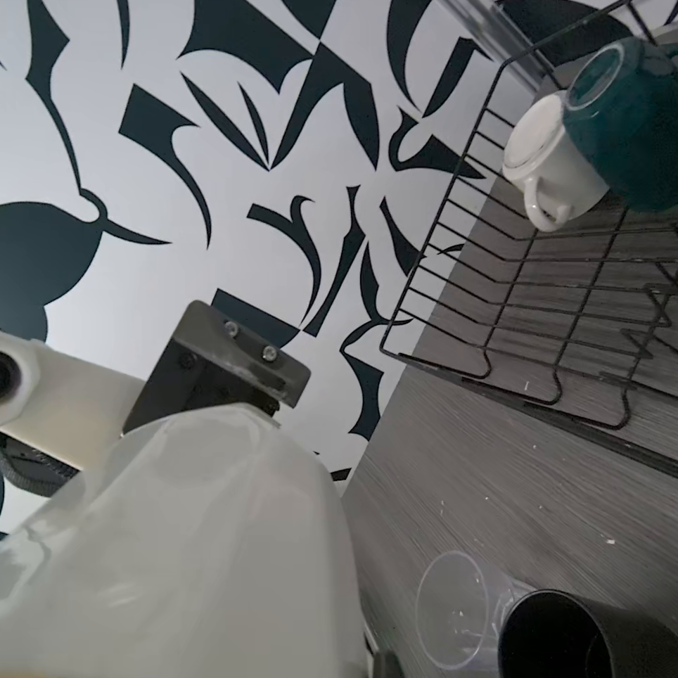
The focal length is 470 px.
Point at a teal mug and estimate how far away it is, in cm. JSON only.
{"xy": [647, 126], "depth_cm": 33.9}
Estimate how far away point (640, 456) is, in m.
0.368
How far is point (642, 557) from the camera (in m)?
0.351
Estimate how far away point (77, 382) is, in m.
0.215
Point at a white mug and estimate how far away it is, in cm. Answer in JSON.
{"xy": [548, 170], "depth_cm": 43.3}
